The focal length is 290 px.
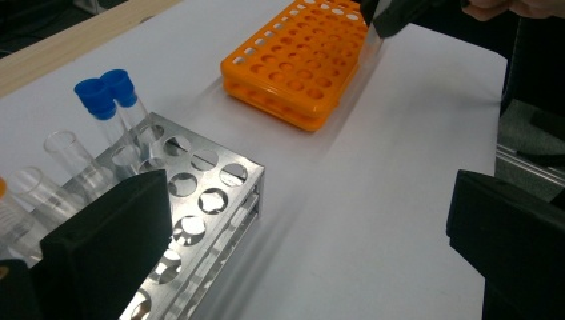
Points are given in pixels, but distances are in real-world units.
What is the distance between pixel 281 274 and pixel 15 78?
1.314 ft

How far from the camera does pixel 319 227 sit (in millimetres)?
260

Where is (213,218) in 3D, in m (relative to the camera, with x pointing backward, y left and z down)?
(-0.176, 0.042, 0.035)

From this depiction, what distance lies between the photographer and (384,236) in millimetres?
262

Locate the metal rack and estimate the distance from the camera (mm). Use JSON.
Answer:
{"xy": [200, 200], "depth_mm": 182}

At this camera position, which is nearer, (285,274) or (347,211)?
(285,274)

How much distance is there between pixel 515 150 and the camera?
1255mm

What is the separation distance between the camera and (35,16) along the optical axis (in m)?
1.51

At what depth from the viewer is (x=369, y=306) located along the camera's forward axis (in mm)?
226

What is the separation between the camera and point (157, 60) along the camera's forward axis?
0.37 metres

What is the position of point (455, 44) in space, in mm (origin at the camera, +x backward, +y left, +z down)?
(-470, -282, -189)

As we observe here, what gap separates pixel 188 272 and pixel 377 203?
19.2 centimetres

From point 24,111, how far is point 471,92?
543 millimetres

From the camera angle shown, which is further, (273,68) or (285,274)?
(273,68)

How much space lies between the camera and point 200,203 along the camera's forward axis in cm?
18.1

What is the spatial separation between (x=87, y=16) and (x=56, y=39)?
149.6cm

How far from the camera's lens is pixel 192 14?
1.453 ft

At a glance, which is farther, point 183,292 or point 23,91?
point 23,91
